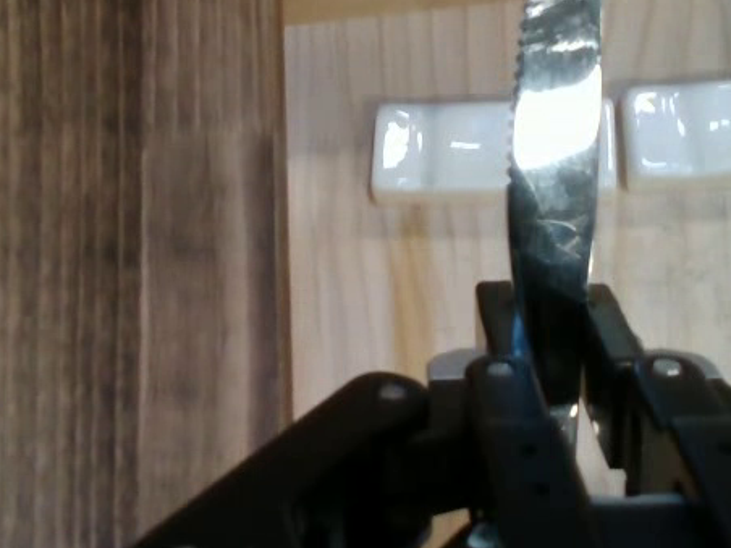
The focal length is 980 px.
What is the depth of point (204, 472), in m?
0.32
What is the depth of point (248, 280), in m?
0.33
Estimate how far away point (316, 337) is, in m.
0.44
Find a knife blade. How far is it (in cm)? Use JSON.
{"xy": [557, 99], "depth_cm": 16.2}
